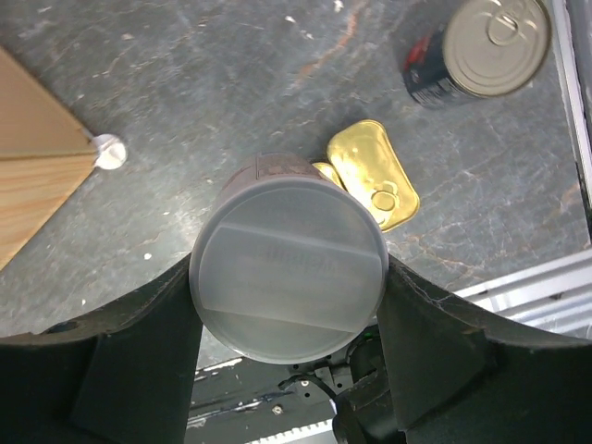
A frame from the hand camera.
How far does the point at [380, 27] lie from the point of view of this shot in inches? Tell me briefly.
13.6 inches, roughly.
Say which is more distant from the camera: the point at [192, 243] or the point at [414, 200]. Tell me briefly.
The point at [192, 243], by depth.
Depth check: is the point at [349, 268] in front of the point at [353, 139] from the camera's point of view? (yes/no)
Yes
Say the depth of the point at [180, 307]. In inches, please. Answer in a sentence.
The depth is 4.4 inches.
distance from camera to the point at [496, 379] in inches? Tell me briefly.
Depth: 2.4 inches.
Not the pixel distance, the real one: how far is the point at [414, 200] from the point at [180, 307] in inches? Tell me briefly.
roughly 10.6 inches
